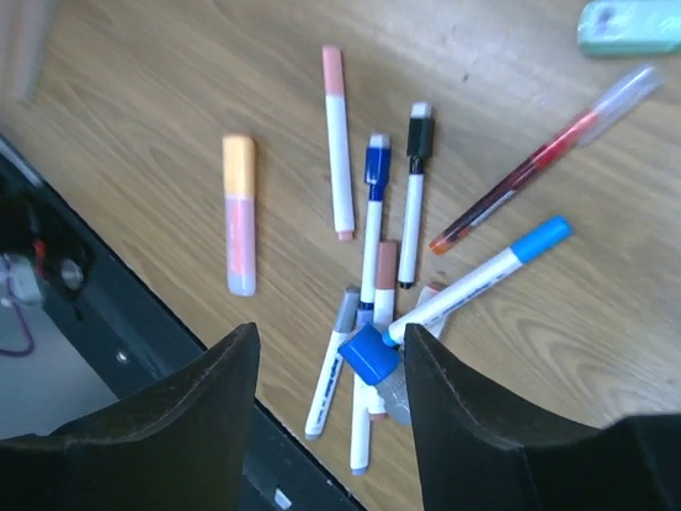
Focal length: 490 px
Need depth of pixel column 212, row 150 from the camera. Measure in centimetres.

38.0 cm.

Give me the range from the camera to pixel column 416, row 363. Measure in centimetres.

12.6 cm.

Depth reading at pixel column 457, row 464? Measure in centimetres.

7.9 cm.

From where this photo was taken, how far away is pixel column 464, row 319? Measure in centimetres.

29.4 cm.

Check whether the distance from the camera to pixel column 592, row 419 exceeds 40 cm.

No.

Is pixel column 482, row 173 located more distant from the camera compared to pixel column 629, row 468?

Yes.

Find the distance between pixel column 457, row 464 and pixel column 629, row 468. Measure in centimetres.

4.7 cm.

